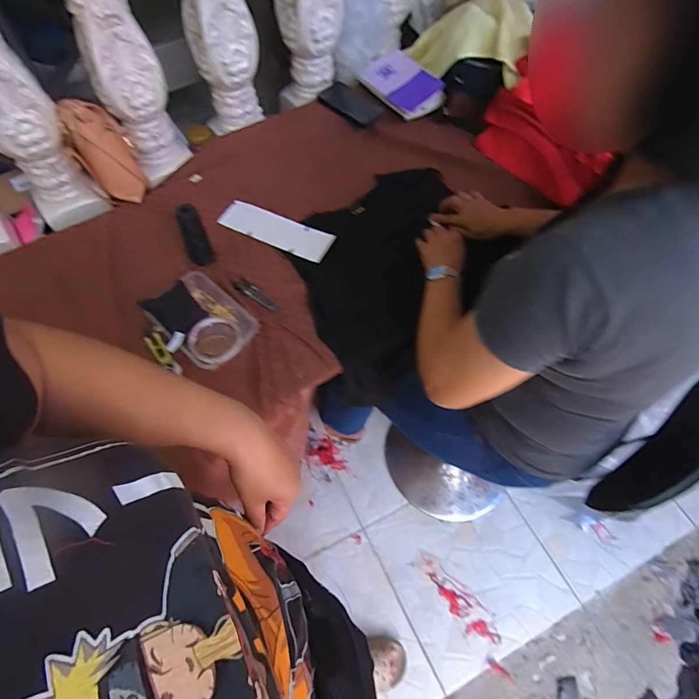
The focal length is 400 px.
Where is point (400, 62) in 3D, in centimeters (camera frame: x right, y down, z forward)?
(11.5, -66.4, 98.2)

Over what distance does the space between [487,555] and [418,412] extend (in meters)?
0.643

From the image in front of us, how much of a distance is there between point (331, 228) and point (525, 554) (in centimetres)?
100.2

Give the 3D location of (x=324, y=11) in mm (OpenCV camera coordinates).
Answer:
(-54, -678, 849)

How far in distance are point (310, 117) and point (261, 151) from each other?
0.449ft

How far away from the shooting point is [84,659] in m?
0.152

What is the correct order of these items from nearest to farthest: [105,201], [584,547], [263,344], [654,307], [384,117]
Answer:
[654,307]
[263,344]
[105,201]
[384,117]
[584,547]

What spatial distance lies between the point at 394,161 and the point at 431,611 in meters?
1.110

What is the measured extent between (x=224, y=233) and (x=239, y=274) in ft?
0.366

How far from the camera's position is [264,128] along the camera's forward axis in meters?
0.913

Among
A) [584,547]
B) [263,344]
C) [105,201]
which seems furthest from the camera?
[584,547]

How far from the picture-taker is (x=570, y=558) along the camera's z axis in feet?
3.675

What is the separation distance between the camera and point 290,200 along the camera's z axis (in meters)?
0.892

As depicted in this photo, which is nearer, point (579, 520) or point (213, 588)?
point (213, 588)

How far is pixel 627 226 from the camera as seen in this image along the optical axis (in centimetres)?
36.9

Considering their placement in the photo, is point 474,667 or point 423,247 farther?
point 474,667

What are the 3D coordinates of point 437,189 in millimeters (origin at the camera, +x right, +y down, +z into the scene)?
(170, -312, 819)

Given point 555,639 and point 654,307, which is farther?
point 555,639

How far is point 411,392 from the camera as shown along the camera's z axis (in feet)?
2.368

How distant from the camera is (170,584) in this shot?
192mm

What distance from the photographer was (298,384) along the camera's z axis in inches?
25.57

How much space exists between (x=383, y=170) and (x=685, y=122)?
2.083 feet

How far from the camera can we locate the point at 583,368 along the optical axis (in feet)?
1.507
